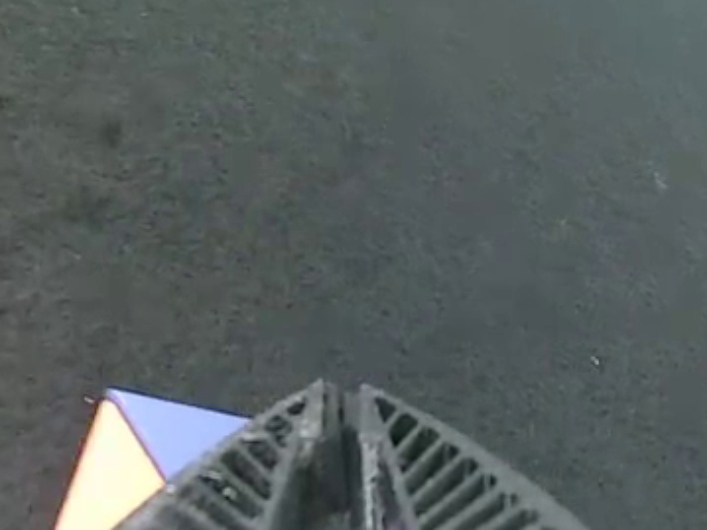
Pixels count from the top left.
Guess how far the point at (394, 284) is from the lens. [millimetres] 233 mm
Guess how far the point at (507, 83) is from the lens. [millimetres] 291 mm
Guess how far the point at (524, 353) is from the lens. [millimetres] 228 mm
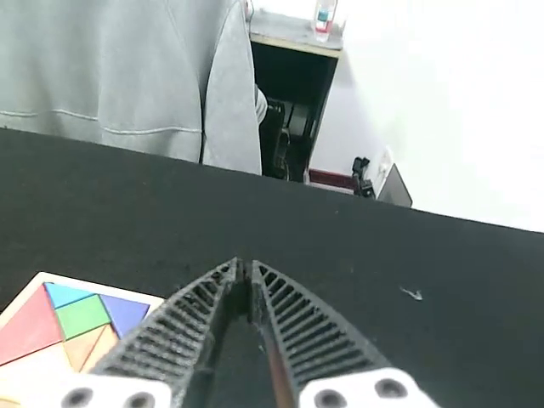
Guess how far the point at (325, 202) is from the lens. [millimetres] 486 mm
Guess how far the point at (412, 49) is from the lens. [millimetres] 1497 mm
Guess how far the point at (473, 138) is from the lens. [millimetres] 1078 mm
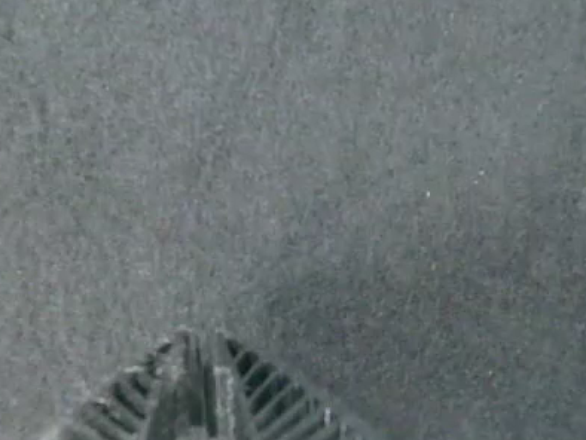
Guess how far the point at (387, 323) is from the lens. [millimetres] 137 mm
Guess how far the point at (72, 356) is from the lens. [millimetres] 135 mm
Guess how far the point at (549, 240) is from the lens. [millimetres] 139 mm
